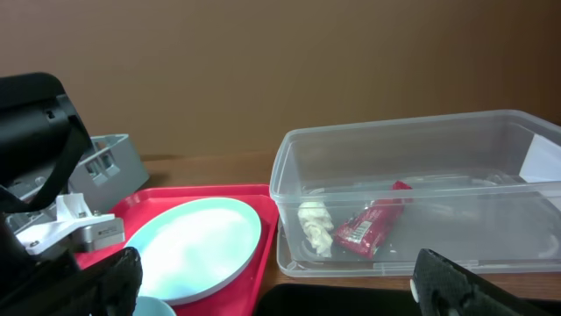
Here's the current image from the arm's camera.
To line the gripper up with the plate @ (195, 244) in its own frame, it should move 11 cm left and 20 cm down.
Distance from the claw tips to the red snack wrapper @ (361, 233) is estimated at 21 cm.
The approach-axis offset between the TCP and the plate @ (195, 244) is 23 cm.
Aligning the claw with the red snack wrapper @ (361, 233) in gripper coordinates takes 8 cm right and 12 cm down.
